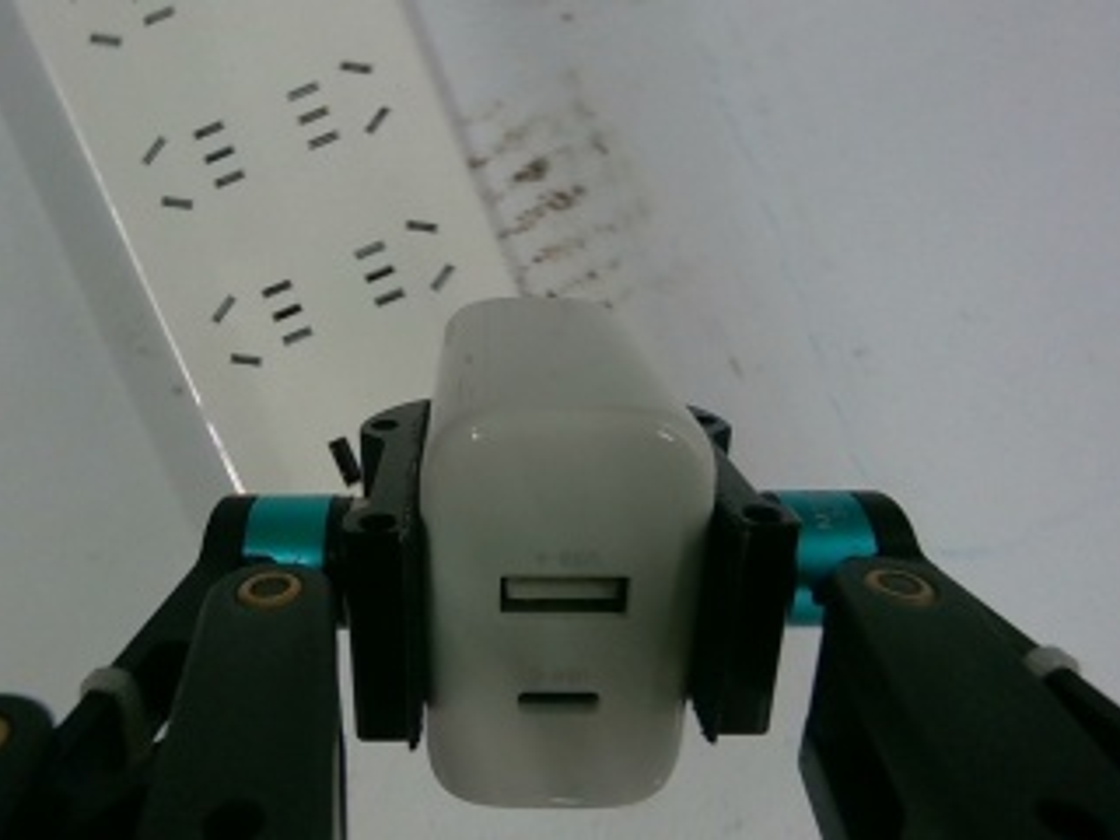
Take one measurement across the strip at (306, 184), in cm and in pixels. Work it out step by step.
True size ≈ 8.6 cm
Edge pixels: (135, 263), (447, 119)
Size in the image = √((447 − 135)² + (263 − 119)²) = 344 px
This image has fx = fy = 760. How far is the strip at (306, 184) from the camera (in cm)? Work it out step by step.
Distance = focal length × true size / size in the image = 760 × 8.6 / 344 = 19.0 cm
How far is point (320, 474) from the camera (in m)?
0.20
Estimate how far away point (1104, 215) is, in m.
0.23
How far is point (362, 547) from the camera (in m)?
0.08
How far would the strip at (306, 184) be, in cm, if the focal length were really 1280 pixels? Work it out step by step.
Distance = focal length × true size / size in the image = 1280 × 8.6 / 344 = 32.0 cm
